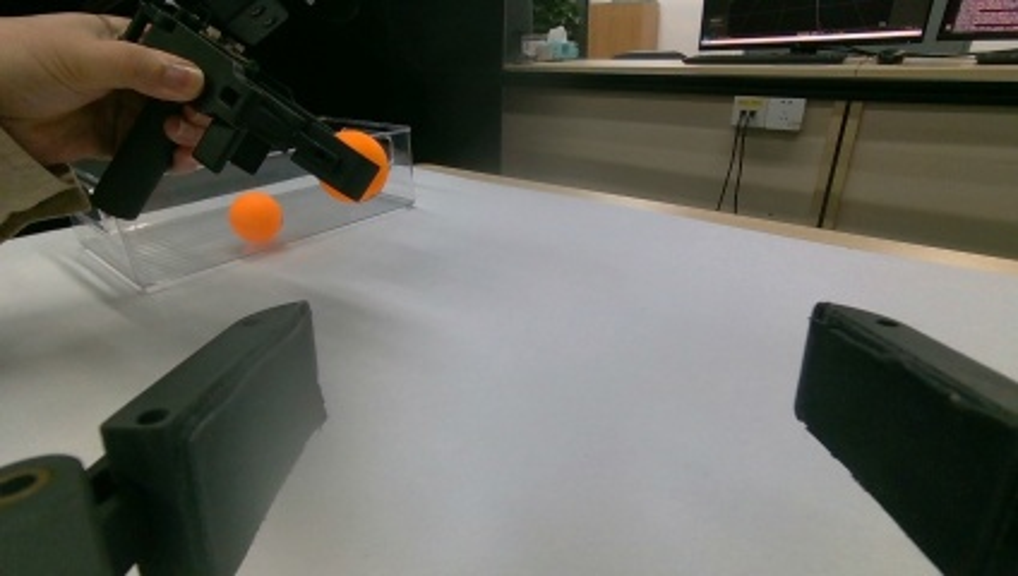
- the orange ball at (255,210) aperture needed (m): 0.038
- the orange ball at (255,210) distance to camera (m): 0.395
